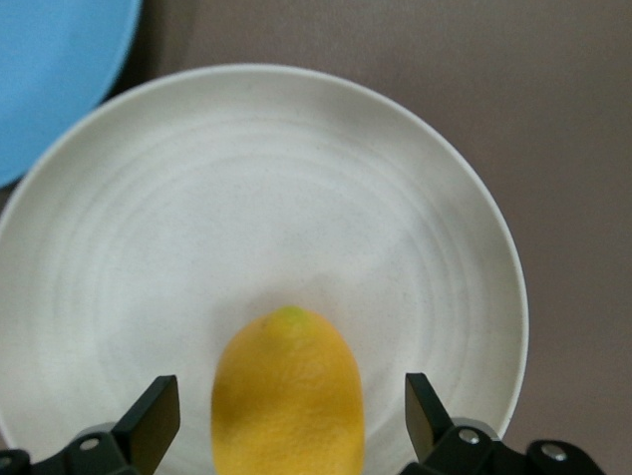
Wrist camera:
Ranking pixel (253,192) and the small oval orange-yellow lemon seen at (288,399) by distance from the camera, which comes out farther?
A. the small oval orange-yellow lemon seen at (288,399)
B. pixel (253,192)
B
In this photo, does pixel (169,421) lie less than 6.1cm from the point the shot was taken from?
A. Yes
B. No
B
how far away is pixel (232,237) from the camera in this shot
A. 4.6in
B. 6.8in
B
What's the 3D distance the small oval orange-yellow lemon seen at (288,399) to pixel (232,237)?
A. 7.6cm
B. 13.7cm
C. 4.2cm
A
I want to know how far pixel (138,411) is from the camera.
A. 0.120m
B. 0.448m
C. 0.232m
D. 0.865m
A
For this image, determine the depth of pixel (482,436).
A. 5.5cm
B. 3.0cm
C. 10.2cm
C
